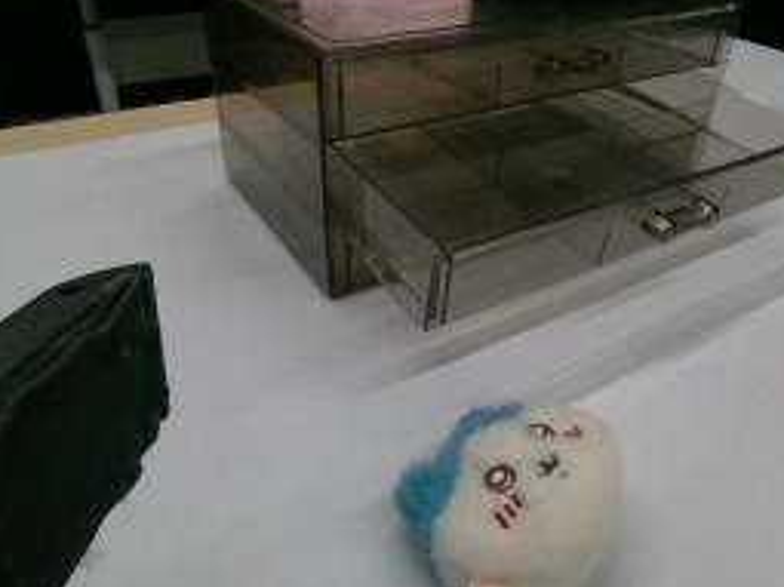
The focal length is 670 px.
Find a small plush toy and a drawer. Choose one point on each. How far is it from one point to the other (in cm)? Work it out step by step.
Small plush toy: at (508, 505), depth ≈ 16.6 cm
Drawer: at (499, 198), depth ≈ 29.5 cm
Offset across the image ≈ 9.3 cm
Depth offset = 29.5 - 16.6 = 12.9 cm
Distance = √(offset across the image² + depth offset²) = √(9.3² + 12.9²) = 15.9 cm
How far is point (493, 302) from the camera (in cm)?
23.2
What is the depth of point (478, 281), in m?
0.219
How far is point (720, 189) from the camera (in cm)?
27.4
